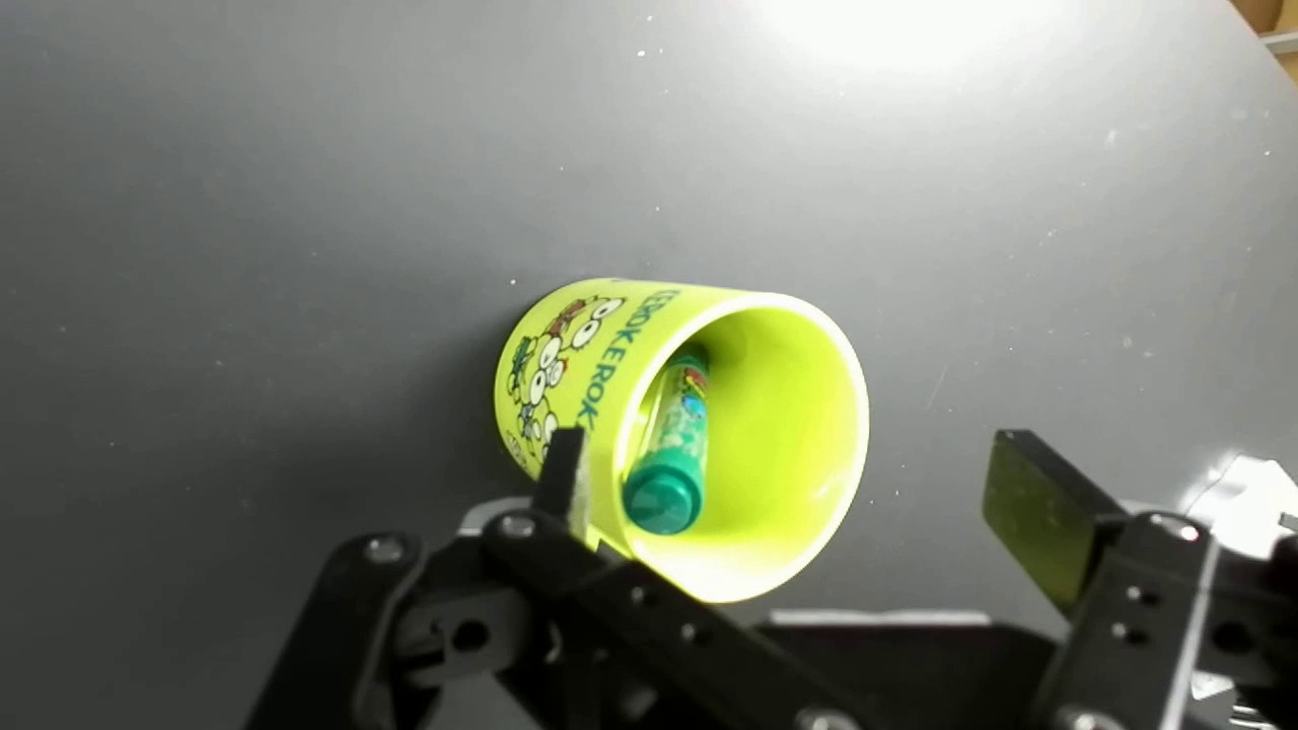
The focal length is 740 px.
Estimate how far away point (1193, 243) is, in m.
0.487
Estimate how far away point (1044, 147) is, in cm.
39.4
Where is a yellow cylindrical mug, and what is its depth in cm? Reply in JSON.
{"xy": [659, 316], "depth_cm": 19.2}
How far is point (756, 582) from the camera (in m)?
0.210
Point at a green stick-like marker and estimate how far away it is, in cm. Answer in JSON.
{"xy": [674, 451], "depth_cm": 18.0}
